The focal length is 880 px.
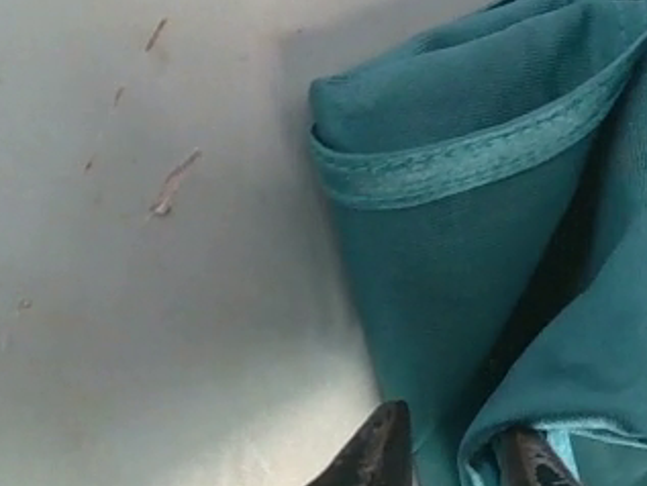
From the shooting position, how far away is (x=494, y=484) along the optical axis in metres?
0.151

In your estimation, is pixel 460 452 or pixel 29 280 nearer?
pixel 29 280

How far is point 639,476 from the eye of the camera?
21.4 centimetres

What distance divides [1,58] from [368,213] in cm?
5.5

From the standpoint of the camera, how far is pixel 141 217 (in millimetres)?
130

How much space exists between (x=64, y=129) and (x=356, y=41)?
0.052 m

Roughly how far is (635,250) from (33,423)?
91mm

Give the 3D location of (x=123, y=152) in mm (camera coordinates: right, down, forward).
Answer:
(-27, -12, 127)

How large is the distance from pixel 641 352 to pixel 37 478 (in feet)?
0.294

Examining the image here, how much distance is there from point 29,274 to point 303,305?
0.046m

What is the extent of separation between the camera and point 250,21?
0.450 feet

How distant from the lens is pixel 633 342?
0.426 feet

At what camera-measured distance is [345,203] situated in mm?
142

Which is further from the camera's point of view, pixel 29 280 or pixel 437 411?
pixel 437 411

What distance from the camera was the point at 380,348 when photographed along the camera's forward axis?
15.6 cm

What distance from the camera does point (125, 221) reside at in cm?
12.9

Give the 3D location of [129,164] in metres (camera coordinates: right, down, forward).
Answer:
(-0.026, -0.010, 0.128)

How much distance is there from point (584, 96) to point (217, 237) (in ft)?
0.201

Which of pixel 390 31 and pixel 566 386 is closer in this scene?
pixel 566 386

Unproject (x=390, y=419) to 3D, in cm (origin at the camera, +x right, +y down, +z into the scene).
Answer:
(1.1, 2.8, 13.5)

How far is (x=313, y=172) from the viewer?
5.85 inches
